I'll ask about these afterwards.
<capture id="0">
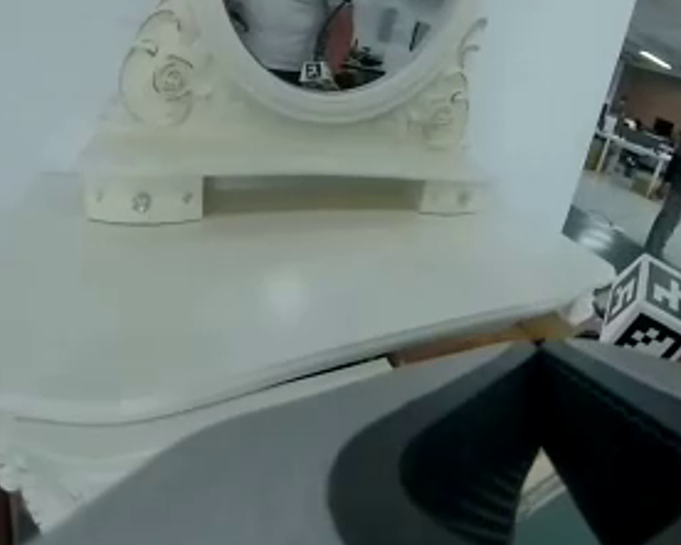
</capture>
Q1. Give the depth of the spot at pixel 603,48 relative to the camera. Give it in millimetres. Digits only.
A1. 775

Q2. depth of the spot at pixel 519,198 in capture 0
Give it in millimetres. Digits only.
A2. 998

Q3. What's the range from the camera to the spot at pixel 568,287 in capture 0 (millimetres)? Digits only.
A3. 588

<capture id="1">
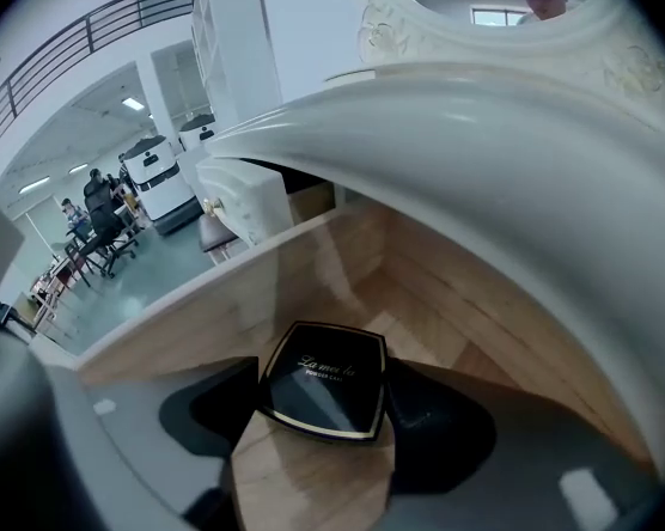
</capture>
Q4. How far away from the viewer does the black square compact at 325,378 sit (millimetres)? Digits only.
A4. 87

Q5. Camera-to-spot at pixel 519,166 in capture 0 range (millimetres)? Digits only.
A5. 928

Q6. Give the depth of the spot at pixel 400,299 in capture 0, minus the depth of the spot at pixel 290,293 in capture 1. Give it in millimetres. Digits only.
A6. 419

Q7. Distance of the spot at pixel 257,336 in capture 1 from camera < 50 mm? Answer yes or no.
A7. No

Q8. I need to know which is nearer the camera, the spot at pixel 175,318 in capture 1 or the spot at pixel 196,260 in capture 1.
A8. spot at pixel 175,318 in capture 1

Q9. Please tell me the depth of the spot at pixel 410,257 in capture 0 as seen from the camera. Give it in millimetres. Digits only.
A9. 633

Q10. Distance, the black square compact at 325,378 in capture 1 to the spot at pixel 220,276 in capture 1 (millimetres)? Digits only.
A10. 78

